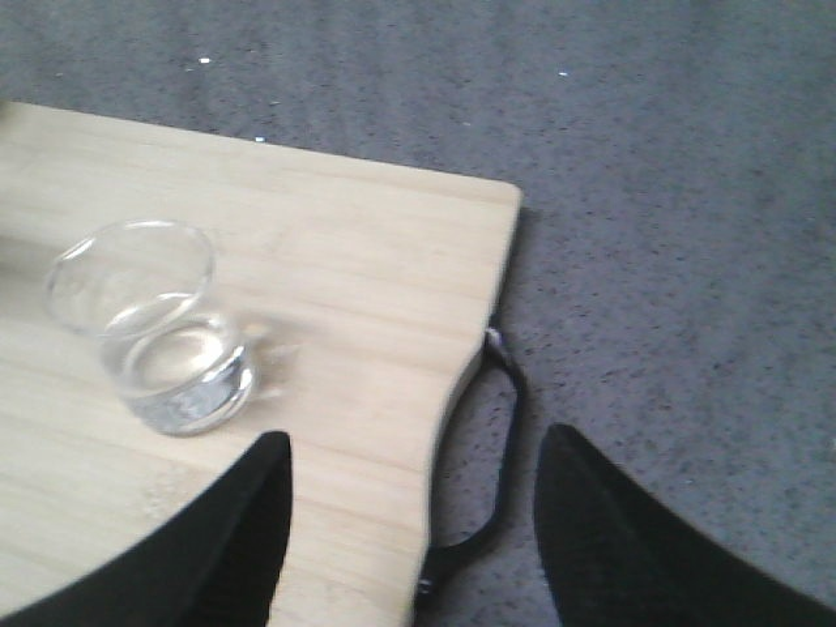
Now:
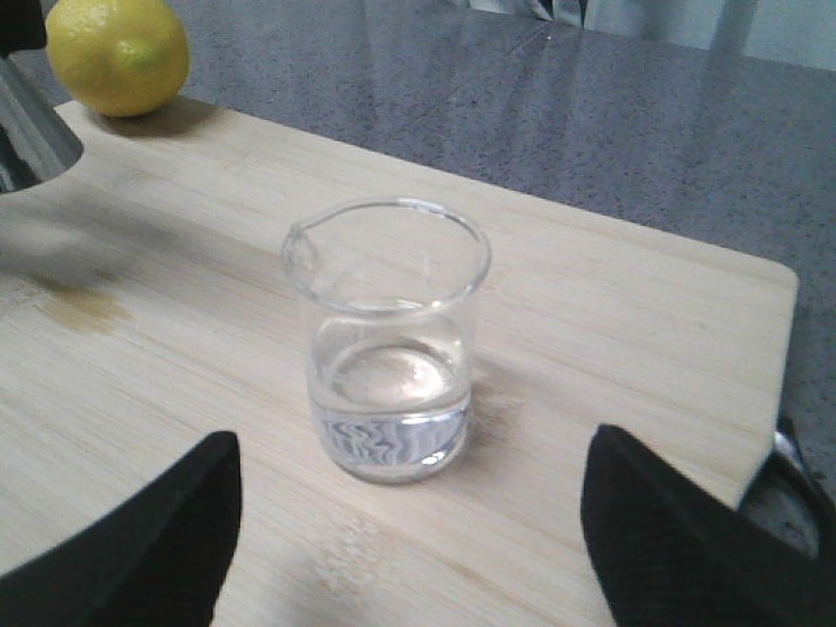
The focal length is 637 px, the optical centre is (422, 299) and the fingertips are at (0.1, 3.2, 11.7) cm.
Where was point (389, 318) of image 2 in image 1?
[152, 324]
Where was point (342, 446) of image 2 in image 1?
[153, 418]
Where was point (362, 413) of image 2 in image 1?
[161, 393]
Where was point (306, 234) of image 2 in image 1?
[65, 264]
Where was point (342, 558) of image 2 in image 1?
[161, 496]
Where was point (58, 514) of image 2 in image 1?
out of view
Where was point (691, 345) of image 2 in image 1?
[431, 271]
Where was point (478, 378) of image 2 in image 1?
[263, 334]
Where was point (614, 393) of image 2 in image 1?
[369, 325]
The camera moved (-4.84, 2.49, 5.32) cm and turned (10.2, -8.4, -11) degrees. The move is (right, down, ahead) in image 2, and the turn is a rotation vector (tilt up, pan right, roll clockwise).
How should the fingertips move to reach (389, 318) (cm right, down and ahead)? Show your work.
In image 1: (152, 324)
Lens distortion: small
Without the rotation = (152, 324) rotated by (-10.2, 8.4, 11) degrees = (242, 393)
Shift in x = 242 - 389 = -147 px
Pixels from centre = 242 - 422 = -180 px
Depth = (focal length · move right - pixels from centre · move ahead) / shift = (637 · (-4.84) - (-180) · 5.32) / (-147) = (-3083.08 - (-957.6)) / (-147) = -2125.48 / (-147) = 14.5 cm
Right of the camera = (x - centre x) · depth / focal length = (389 - 422) · 14.5 / 637 = -0.8 cm
Down from the camera = (y - centre y) · depth / focal length = (318 - 299) · 14.5 / 637 = 0.4 cm
From the fingertips = (right, down, depth) - fingertips = (-0.8, 0.4, 14.5) - (0.1, 3.2, 11.7) = (-0.9, -2.8, 2.8) cm
Would the fingertips close on that exact spot? no
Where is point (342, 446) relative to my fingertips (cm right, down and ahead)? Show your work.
In image 1: (153, 418)
Lens distortion: small
Without the rotation = (153, 418) rotated by (-10.2, 8.4, 11) degrees = (220, 485)
Shift in x = 220 - 342 = -122 px
Pixels from centre = 220 - 422 = -202 px
Depth = (focal length · move right - pixels from centre · move ahead) / shift = (637 · (-4.84) - (-202) · 5.32) / (-122) = (-3083.08 - (-1074.64)) / (-122) = -2008.44 / (-122) = 16.5 cm
Right of the camera = (x - centre x) · depth / focal length = (342 - 422) · 16.5 / 637 = -2.1 cm
Down from the camera = (y - centre y) · depth / focal length = (446 - 299) · 16.5 / 637 = 3.8 cm
From the fingertips = (right, down, depth) - fingertips = (-2.1, 3.8, 16.5) - (0.1, 3.2, 11.7) = (-2.2, 0.6, 4.8) cm
Would the fingertips close on that exact spot? no
